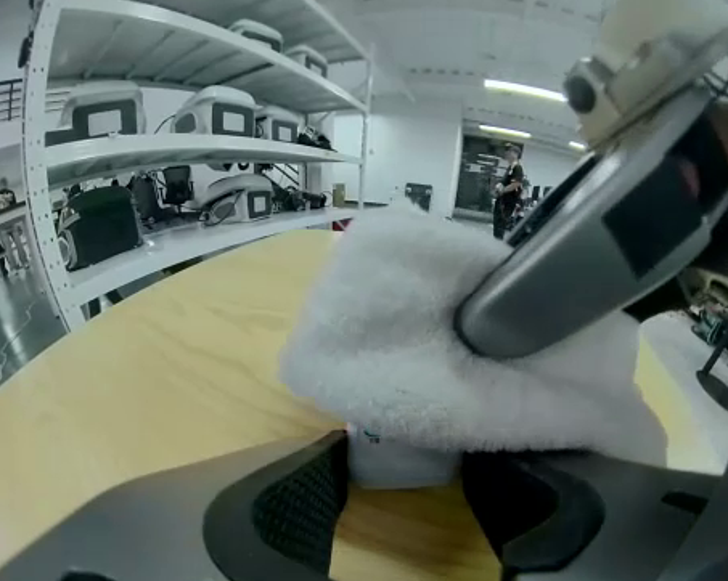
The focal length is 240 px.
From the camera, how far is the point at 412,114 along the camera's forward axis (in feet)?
14.723

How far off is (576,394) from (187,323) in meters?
0.282

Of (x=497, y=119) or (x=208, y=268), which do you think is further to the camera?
(x=497, y=119)

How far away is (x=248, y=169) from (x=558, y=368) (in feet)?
6.670

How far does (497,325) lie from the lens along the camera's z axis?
76 mm

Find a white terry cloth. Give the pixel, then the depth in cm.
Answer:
(413, 341), 9.1 cm

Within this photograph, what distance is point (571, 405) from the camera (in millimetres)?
71

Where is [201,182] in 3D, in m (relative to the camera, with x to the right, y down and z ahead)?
(-2.988, -2.007, 3.992)

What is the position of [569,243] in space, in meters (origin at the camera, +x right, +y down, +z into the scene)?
(0.059, -0.016, 0.056)

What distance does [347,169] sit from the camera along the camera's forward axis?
5.031 meters

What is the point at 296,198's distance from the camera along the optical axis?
1.707m

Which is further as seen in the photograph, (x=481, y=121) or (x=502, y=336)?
(x=481, y=121)

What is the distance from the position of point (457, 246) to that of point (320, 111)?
2229mm

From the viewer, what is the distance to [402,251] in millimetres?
99

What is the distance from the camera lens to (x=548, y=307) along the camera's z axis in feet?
0.208

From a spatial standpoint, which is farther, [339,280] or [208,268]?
[208,268]

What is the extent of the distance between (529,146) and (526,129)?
417 millimetres

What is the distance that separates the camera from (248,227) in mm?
1109
